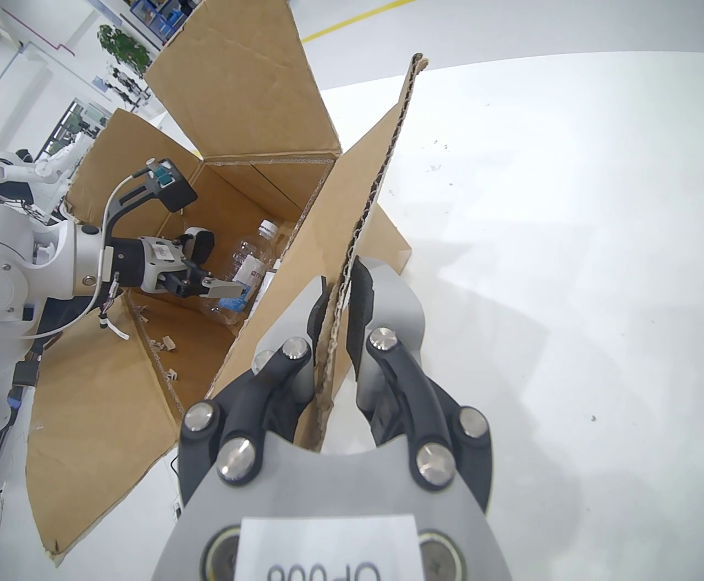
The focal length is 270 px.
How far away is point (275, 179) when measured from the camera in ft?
1.005

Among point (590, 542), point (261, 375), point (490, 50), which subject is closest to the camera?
point (261, 375)

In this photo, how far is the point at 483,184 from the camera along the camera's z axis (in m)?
0.293

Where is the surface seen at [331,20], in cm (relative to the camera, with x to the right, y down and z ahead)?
(-7.4, -249.4, 235.5)

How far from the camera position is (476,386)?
228mm

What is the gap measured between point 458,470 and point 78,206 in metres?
0.445

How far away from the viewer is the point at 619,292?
193 millimetres

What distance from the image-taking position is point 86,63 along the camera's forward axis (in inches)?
178.07

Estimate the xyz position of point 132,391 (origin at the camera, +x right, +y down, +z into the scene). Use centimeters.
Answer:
(-18.4, 9.6, 22.7)

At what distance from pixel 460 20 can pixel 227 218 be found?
6.203 ft

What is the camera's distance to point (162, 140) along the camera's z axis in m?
0.328

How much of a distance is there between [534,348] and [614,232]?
12.3 centimetres

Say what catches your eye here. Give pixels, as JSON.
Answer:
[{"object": "clear bottle", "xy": [247, 259]}]

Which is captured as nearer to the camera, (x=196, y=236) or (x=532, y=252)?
(x=532, y=252)

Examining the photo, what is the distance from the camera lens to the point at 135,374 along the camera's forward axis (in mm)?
241

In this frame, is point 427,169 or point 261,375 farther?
point 427,169

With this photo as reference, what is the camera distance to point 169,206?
28.0 centimetres

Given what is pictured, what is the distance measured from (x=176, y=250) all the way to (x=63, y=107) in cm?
743.3
